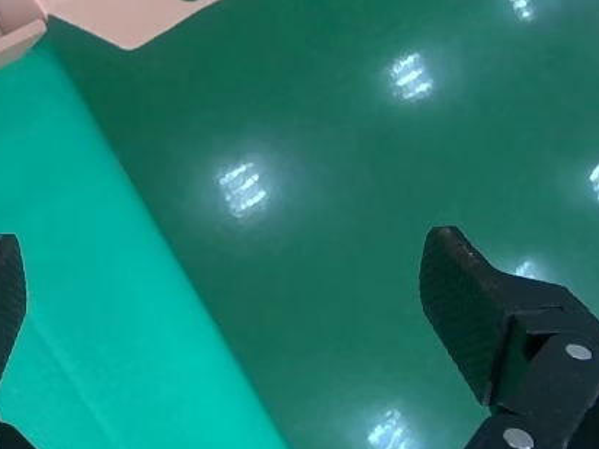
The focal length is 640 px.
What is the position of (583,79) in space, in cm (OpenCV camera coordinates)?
(26.0, -13.6, 64.6)

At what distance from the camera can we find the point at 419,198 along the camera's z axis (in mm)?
551

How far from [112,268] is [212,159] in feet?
0.362

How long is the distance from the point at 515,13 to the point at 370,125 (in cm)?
19.1

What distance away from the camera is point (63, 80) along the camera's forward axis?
398mm

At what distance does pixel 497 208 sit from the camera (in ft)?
1.920

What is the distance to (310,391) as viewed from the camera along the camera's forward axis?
485 millimetres

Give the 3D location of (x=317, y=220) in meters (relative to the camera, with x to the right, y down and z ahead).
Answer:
(0.012, -0.003, 0.503)

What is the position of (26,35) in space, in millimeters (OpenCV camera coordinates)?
(-155, -109, 340)

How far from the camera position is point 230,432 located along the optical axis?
0.436 meters

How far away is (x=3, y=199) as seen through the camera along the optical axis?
0.362 metres

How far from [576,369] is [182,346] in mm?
348

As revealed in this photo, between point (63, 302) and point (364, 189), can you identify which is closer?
point (63, 302)

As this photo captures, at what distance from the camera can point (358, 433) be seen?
19.97 inches

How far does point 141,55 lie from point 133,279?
156 millimetres

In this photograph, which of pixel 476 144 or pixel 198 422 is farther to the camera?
pixel 476 144

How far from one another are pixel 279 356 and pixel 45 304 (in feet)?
0.590

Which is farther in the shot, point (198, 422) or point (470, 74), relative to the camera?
point (470, 74)

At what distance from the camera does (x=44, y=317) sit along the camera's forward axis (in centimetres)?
36.6

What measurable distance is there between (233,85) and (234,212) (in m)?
0.094

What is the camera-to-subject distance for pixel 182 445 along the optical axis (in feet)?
1.350
